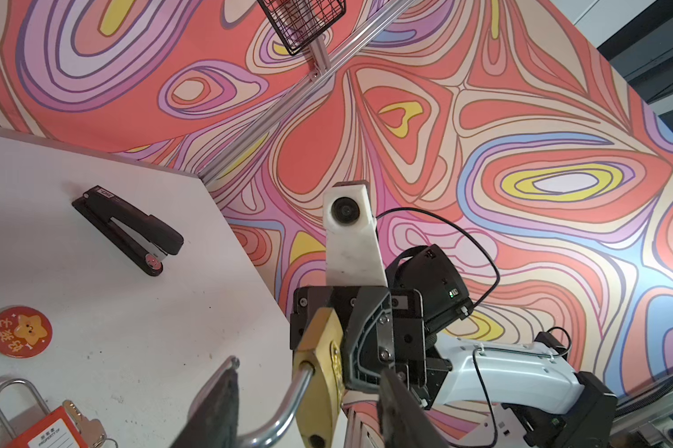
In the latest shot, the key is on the left.
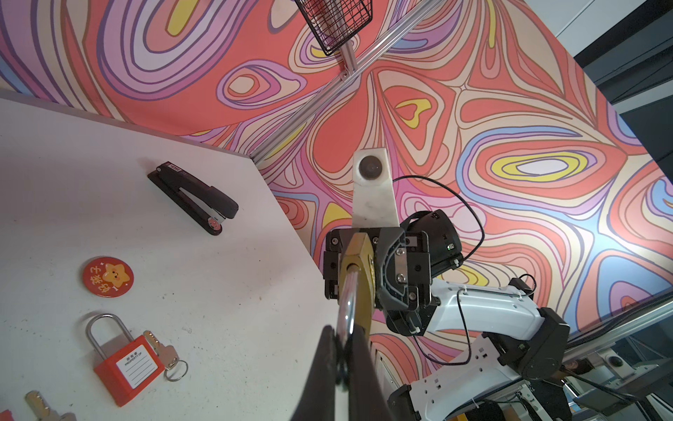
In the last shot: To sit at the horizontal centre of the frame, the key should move right.
